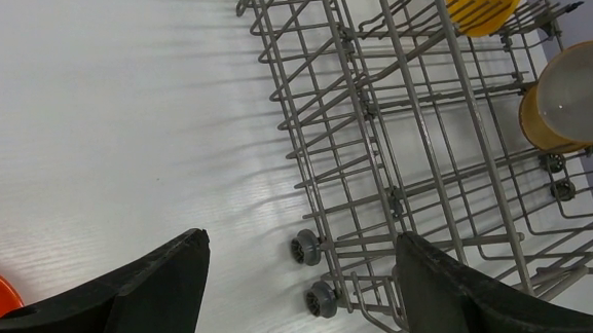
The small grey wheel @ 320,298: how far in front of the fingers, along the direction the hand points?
Roughly 76 millimetres ahead of the tips.
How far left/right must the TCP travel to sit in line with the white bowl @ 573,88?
Something like 280 millimetres to the right.
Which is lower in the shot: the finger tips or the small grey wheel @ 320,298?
The small grey wheel @ 320,298 is lower in the shot.
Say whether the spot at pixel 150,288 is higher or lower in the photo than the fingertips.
The spot at pixel 150,288 is lower in the photo.
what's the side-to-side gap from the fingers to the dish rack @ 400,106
Approximately 108 millimetres to the right.
